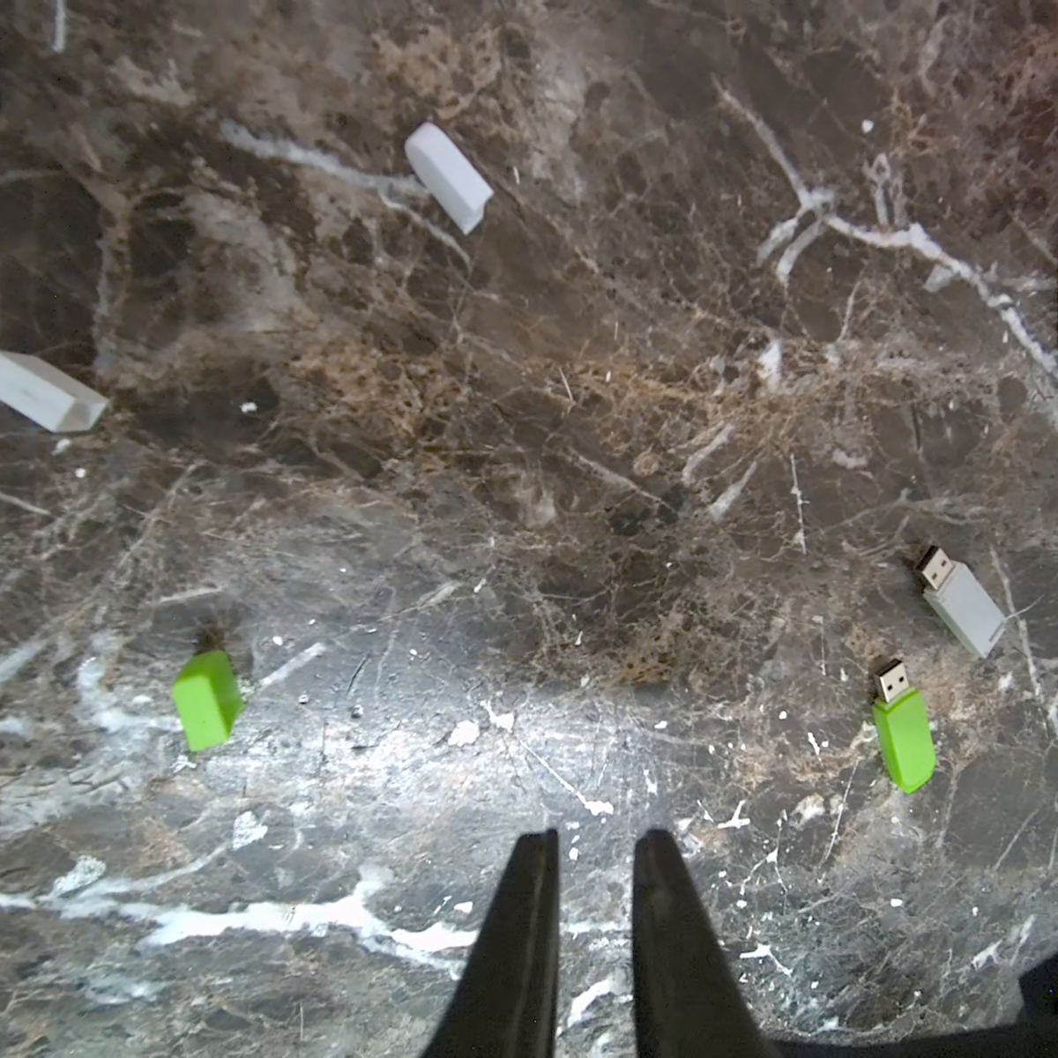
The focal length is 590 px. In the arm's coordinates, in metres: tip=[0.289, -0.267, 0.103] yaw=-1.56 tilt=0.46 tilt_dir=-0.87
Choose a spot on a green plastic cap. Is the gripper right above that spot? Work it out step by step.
Green plastic cap: at (208, 696)
Spot straight below the gripper: (484, 651)
Error right in the picture: about -0.068 m
Error up in the picture: about 0.005 m, after correcting for the viewing angle (in raw pixels, the point is below the landing spot)
Picture right, in the arm's axes = (cos(yaw), sin(yaw)) = (cos(-1.56), sin(-1.56)) = (0.011, -1.000)
Picture up, in the arm's axes = (-sin(yaw), cos(yaw)) = (1.000, 0.011)
Move = error right * picture right + error up * picture up = -0.068 * (0.011, -1.000) + 0.005 * (1.000, 0.011) = (0.004, 0.068) m
Goal = tip + move = (0.289, -0.267) + (0.004, 0.068) = (0.293, -0.199) m
Distance to move = sqrt(0.004^2 + 0.068^2) = 0.068 m
Lined up (within 0.02 m)? 0.068 >= 0.02, so no
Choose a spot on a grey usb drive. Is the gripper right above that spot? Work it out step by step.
Grey usb drive: at (955, 592)
Spot straight below the gripper: (484, 651)
Error right in the picture: about 0.183 m
Error up in the picture: about 0.000 m
Picture right, in the arm's axes = (cos(yaw), sin(yaw)) = (cos(-1.56), sin(-1.56)) = (0.011, -1.000)
Picture up, in the arm's axes = (-sin(yaw), cos(yaw)) = (1.000, 0.011)
Move = error right * picture right + error up * picture up = 0.183 * (0.011, -1.000) + 0.000 * (1.000, 0.011) = (0.002, -0.183) m
Goal = tip + move = (0.289, -0.267) + (0.002, -0.183) = (0.291, -0.450) m
Distance to move = sqrt(0.002^2 + (-0.183)^2) = 0.183 m
Lined up (within 0.02 m)? 0.183 >= 0.02, so no
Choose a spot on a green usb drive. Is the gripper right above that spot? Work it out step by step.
Green usb drive: at (902, 714)
Spot straight below the gripper: (484, 651)
Error right in the picture: about 0.162 m
Error up in the picture: about -0.045 m
Picture right, in the arm's axes = (cos(yaw), sin(yaw)) = (cos(-1.56), sin(-1.56)) = (0.011, -1.000)
Picture up, in the arm's axes = (-sin(yaw), cos(yaw)) = (1.000, 0.011)
Move = error right * picture right + error up * picture up = 0.162 * (0.011, -1.000) + (-0.045) * (1.000, 0.011) = (-0.043, -0.162) m
Goal = tip + move = (0.289, -0.267) + (-0.043, -0.162) = (0.246, -0.429) m
Distance to move = sqrt((-0.043)^2 + (-0.162)^2) = 0.168 m
Lined up (within 0.02 m)? 0.168 >= 0.02, so no
